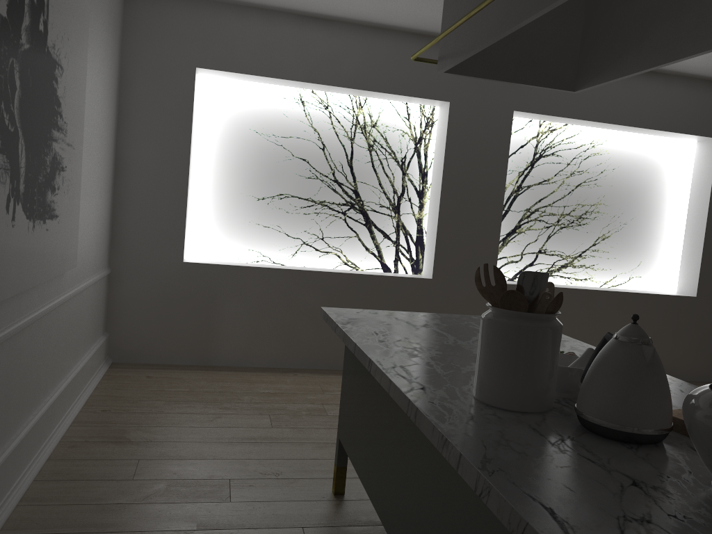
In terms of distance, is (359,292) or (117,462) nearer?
(117,462)

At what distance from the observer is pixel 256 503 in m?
2.29

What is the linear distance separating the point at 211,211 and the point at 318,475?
2445 mm

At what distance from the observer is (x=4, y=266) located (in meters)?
1.87

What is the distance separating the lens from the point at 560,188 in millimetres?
5047

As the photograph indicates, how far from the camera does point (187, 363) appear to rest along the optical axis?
414cm

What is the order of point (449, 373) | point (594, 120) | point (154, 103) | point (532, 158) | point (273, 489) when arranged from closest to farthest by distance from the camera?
point (449, 373), point (273, 489), point (154, 103), point (594, 120), point (532, 158)

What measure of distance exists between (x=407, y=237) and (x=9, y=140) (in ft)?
10.8

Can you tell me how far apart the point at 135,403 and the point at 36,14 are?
2.00 metres

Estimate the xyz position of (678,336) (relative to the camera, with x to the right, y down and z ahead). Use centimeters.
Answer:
(260, 56, 496)

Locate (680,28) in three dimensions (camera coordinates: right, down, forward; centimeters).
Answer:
(68, -50, 129)

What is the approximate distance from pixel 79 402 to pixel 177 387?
59 centimetres

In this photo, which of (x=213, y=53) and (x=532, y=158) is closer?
(x=213, y=53)

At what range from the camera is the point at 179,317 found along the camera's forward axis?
13.5 feet

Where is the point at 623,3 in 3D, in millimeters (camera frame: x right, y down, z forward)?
(644, -634, 1485)

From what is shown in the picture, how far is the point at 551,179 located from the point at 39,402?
402cm

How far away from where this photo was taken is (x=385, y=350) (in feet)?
5.77

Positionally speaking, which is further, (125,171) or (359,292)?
(359,292)

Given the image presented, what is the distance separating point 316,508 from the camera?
2.30 meters

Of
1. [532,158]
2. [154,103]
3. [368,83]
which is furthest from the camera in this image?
[532,158]

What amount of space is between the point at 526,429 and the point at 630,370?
8.7 inches

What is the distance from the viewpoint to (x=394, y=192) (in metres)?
4.75

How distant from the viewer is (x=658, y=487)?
37.8 inches
